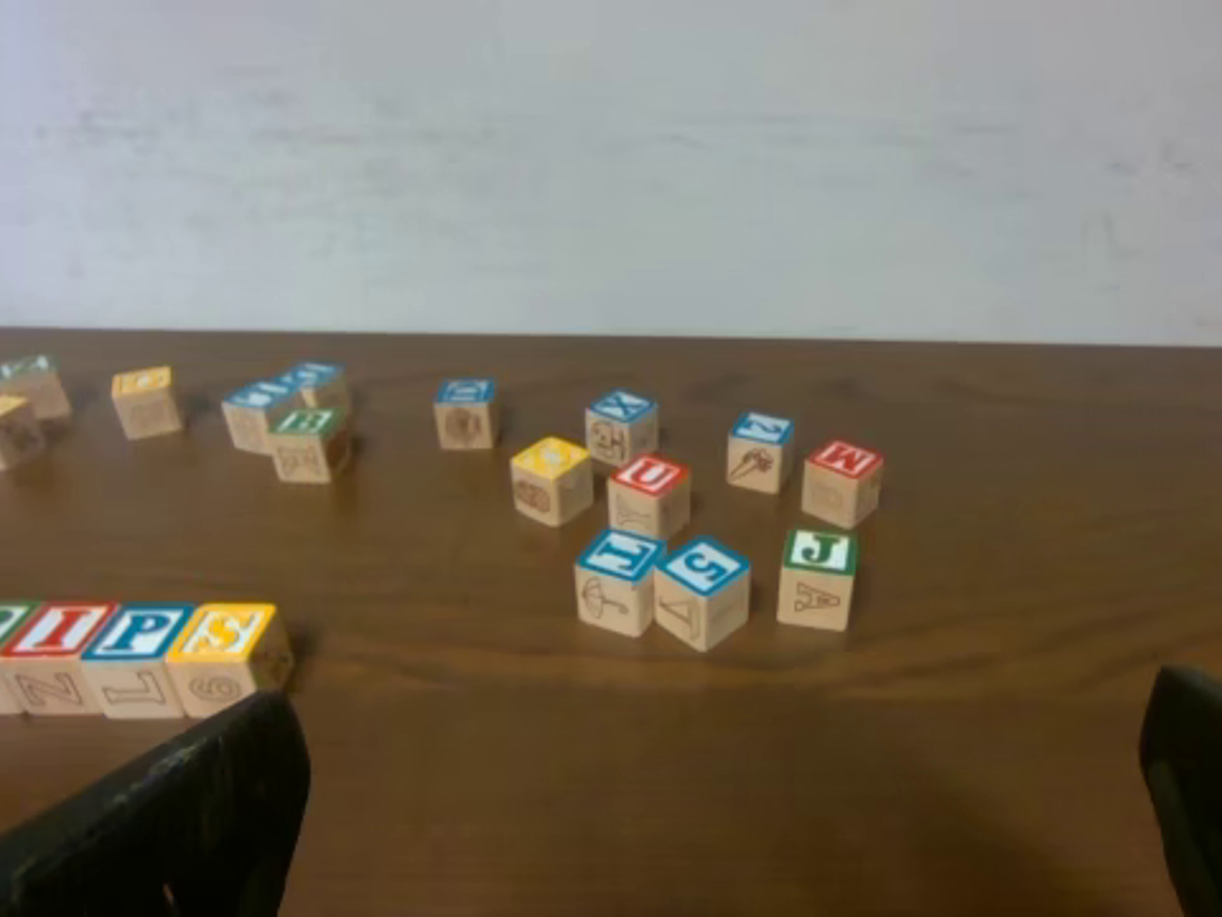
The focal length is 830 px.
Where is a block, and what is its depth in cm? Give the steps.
Location: (703, 576)
Endpoints: (702, 538), (702, 650)
Apparent size = 650 − 538 = 112 px
True size ≈ 4.7 cm
Depth = focal length × true size ÷ apparent size = 830 × 4.7 ÷ 112 = 34.8 cm
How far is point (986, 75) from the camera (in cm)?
53.9
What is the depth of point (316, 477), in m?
0.444
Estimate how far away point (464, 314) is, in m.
0.619
